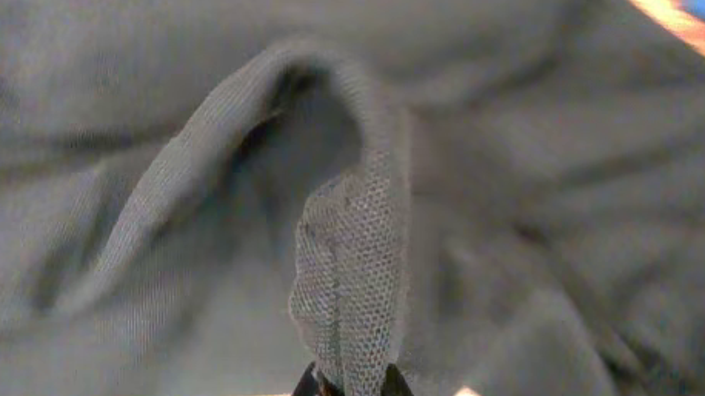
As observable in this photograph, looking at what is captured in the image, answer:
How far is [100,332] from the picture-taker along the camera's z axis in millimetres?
160

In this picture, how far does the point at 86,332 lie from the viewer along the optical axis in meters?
0.16

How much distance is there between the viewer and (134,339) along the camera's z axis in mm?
161

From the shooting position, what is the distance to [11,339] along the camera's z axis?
0.519 feet

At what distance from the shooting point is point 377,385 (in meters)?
0.08

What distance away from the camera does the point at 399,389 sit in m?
0.08

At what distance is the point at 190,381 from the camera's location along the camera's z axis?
171mm

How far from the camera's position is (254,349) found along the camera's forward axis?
171mm

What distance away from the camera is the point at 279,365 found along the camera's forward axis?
0.17 m
